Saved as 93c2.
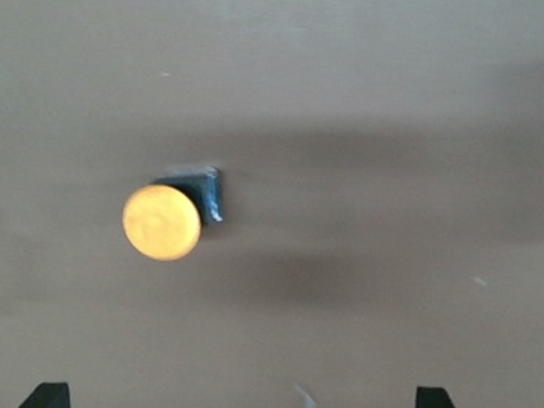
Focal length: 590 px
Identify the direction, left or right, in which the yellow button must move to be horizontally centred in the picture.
Right
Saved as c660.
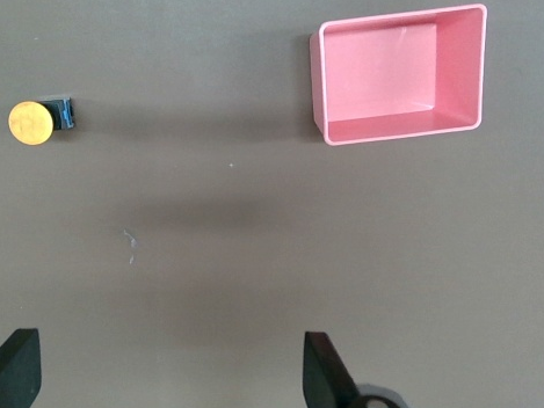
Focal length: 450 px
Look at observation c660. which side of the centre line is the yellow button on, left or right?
Left
